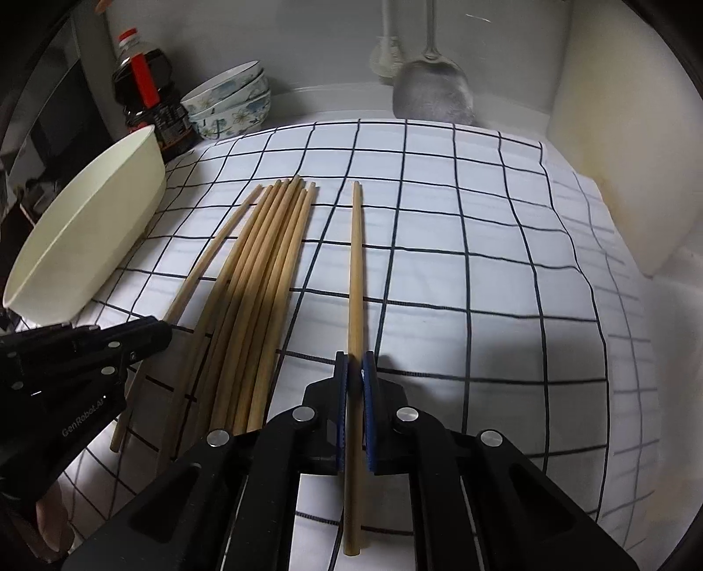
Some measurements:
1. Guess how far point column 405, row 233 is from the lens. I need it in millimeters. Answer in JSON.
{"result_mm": 173}
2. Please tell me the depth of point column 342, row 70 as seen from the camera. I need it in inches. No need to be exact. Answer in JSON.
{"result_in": 11}
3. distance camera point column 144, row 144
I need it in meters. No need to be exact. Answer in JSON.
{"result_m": 0.17}
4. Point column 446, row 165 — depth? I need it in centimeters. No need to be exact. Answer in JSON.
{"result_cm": 21}
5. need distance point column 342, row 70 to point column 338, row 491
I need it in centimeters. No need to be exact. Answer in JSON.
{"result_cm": 44}
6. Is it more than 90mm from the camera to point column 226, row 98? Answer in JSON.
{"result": true}
